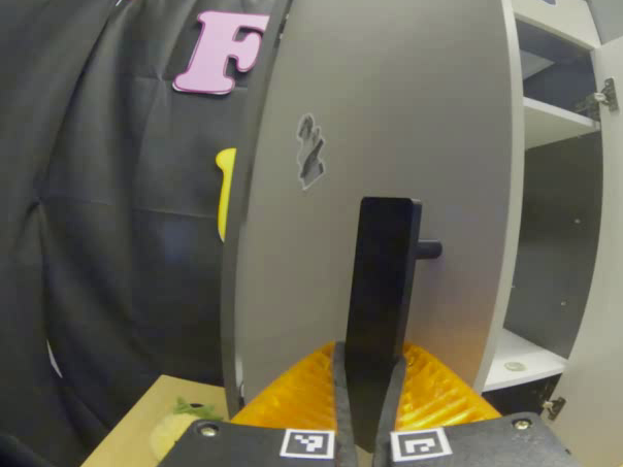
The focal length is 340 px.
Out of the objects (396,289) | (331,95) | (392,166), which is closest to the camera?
(396,289)

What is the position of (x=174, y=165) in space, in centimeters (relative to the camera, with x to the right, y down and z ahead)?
(-33.6, -17.4, 73.8)

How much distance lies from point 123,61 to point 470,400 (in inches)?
40.53

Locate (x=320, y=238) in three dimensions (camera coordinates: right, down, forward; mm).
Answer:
(5, 4, 209)

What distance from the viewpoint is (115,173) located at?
0.72m

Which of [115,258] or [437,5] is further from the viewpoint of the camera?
[115,258]

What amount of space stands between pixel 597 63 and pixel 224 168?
31.00 inches

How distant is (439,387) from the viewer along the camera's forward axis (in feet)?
0.33

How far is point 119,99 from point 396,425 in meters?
0.94

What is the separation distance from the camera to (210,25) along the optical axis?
720mm

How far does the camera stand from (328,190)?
0.679 feet

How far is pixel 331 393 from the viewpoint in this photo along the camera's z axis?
108 millimetres

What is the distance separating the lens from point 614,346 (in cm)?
27.7

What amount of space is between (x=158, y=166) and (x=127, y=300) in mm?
393

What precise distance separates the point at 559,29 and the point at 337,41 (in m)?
0.38

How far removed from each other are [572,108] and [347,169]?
0.47 metres

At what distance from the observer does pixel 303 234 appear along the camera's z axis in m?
0.22

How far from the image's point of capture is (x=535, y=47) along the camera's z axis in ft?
1.22

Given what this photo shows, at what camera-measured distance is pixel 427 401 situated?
0.09m

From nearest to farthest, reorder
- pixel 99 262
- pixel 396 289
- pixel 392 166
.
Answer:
pixel 396 289 → pixel 392 166 → pixel 99 262

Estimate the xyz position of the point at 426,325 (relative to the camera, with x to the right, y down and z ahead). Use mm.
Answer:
(54, 53, 150)

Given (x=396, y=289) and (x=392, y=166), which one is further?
(x=392, y=166)

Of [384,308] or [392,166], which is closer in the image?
[384,308]
